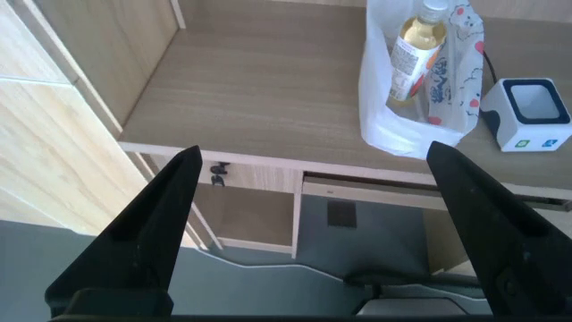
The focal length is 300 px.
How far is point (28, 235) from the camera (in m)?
1.10
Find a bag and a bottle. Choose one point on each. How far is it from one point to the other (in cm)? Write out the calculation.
Bag: at (409, 125), depth ≈ 39.0 cm
Bottle: at (420, 40), depth ≈ 42.2 cm
Gap in the image plane ≈ 13.0 cm
Depth gap = 42.2 - 39.0 = 3.2 cm
Distance = √(gap in the image plane² + depth gap²) = √(13.0² + 3.2²) = 13.4 cm
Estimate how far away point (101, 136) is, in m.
0.49
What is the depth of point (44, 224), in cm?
108.8
